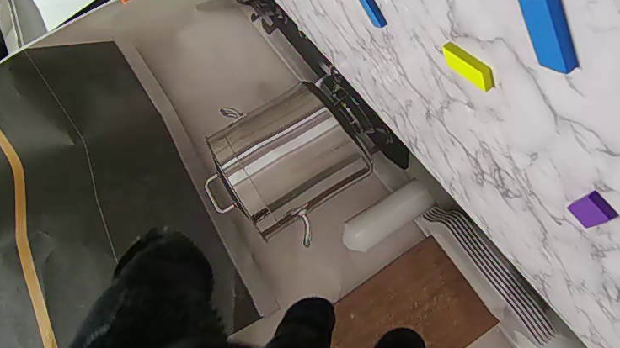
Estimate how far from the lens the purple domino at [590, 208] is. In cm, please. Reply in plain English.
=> Relative to the camera, the purple domino at [590, 208] sits at a depth of 28.3 cm.
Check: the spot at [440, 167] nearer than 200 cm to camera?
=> yes
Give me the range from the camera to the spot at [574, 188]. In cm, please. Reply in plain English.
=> The estimated depth of the spot at [574, 188] from the camera is 29.9 cm.
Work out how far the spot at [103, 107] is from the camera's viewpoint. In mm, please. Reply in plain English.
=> From the viewpoint of this photo, the spot at [103, 107] is 1059 mm away.
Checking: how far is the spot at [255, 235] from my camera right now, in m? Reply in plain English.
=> The z-distance from the camera to the spot at [255, 235] is 0.815 m.
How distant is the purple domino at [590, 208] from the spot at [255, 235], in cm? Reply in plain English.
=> The spot at [255, 235] and the purple domino at [590, 208] are 60.4 cm apart.
